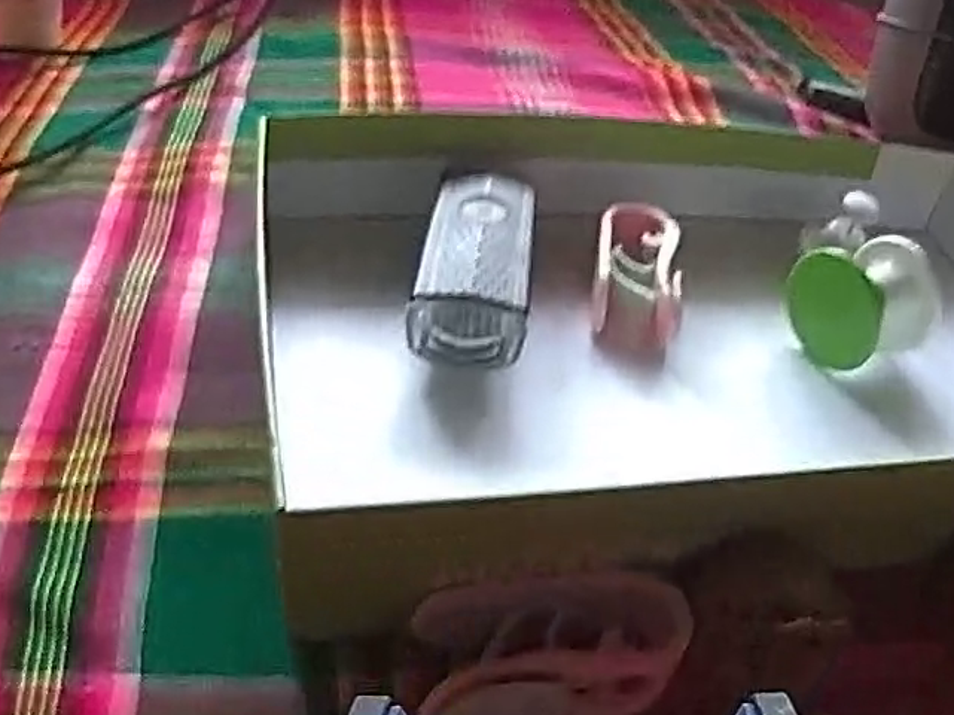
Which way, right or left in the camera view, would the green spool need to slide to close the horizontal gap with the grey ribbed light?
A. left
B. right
A. left
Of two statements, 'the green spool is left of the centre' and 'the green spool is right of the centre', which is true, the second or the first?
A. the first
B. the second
B. the second
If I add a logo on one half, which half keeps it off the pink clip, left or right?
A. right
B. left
B. left
